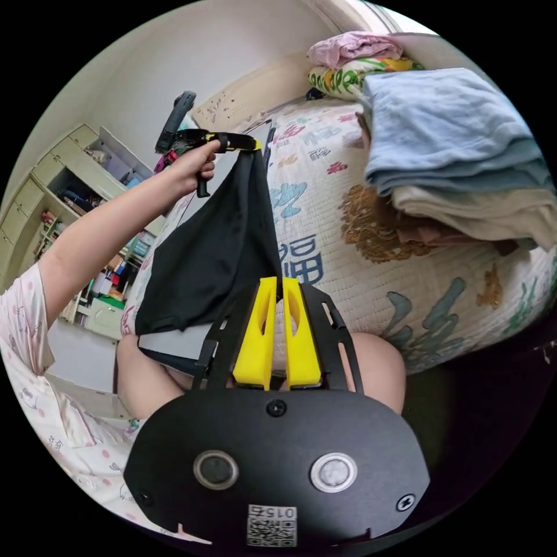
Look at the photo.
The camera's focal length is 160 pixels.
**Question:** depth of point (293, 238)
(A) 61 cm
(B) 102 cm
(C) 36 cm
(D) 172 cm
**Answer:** (C) 36 cm

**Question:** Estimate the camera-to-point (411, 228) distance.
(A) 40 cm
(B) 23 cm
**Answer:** (B) 23 cm

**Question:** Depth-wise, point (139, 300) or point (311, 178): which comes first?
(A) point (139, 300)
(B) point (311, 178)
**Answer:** (B) point (311, 178)

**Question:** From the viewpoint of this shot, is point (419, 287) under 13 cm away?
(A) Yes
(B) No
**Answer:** (B) No

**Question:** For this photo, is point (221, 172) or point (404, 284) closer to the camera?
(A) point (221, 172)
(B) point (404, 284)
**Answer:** (B) point (404, 284)

